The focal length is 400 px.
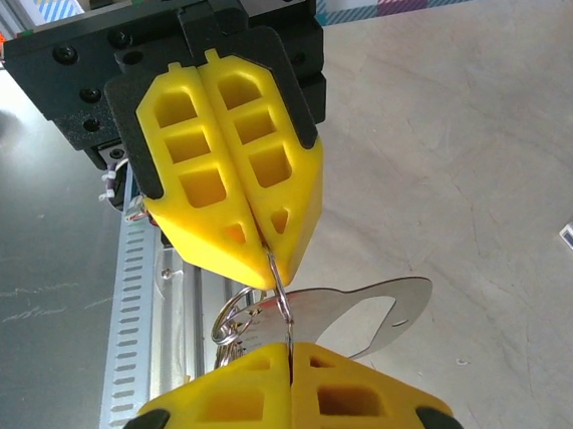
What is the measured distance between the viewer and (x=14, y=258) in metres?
0.418

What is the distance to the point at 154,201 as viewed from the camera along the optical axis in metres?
0.101

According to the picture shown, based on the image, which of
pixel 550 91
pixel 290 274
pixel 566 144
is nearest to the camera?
pixel 290 274

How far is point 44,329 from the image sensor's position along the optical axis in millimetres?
370

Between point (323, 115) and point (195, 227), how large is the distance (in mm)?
96

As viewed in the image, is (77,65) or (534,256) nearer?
(77,65)

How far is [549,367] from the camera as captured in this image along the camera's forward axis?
31.2 cm

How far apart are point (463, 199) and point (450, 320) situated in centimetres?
13.4

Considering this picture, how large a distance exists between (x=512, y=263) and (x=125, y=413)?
0.366m

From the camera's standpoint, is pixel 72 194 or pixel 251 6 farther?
pixel 72 194

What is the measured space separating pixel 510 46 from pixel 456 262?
0.358 metres

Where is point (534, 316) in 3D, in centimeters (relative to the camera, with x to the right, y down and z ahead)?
(21.3, 8.8, 33.6)

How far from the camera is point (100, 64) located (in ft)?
0.395

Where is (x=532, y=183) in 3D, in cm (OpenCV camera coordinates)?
(25.8, -3.2, 41.2)

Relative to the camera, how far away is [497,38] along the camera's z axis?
1.825 feet

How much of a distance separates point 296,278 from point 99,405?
0.201m

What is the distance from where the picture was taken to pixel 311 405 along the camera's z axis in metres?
0.064

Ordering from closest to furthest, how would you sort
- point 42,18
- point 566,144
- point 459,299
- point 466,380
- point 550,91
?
point 466,380 < point 459,299 < point 566,144 < point 550,91 < point 42,18

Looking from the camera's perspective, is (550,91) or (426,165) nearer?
(426,165)

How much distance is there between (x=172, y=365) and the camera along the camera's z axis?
0.340m

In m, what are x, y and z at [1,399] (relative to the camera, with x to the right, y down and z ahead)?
(-0.247, 0.161, 0.336)

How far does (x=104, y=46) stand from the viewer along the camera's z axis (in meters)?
0.116

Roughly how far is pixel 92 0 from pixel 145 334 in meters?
0.301
